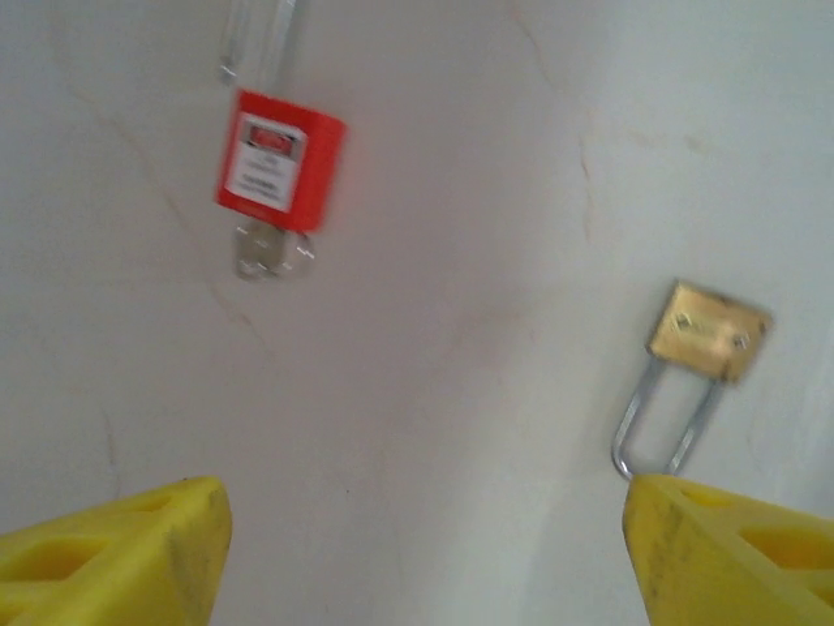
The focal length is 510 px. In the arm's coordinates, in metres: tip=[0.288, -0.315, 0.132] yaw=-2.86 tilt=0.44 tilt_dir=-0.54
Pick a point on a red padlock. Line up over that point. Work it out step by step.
Red padlock: at (279, 157)
Spot straight below the gripper: (513, 366)
Offset right in the image: about -0.083 m
Offset up in the image: about 0.080 m
Image right, in the arm's axes = (cos(yaw), sin(yaw)) = (cos(-2.86), sin(-2.86)) = (-0.961, -0.278)
Image up, in the arm's axes = (-sin(yaw), cos(yaw)) = (0.278, -0.961)
Move = offset right * image right + offset up * image up = -0.083 * (-0.961, -0.278) + 0.080 * (0.278, -0.961) = (0.102, -0.054) m
Goal = tip + move = (0.288, -0.315) + (0.102, -0.054) = (0.390, -0.369) m
Distance to move = sqrt(0.102^2 + (-0.054)^2) = 0.115 m
Lined up before the move (within 0.02 m)? 0.115 >= 0.02, so no
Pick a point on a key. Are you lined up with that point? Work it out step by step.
Key: at (261, 249)
Spot straight below the gripper: (513, 366)
Offset right in the image: about -0.101 m
Offset up in the image: about 0.046 m
Image right, in the arm's axes = (cos(yaw), sin(yaw)) = (cos(-2.86), sin(-2.86)) = (-0.961, -0.278)
Image up, in the arm's axes = (-sin(yaw), cos(yaw)) = (0.278, -0.961)
Move = offset right * image right + offset up * image up = -0.101 * (-0.961, -0.278) + 0.046 * (0.278, -0.961) = (0.110, -0.016) m
Goal = tip + move = (0.288, -0.315) + (0.110, -0.016) = (0.398, -0.331) m
Distance to move = sqrt(0.110^2 + (-0.016)^2) = 0.111 m
Lined up (within 0.02 m)? 0.111 >= 0.02, so no
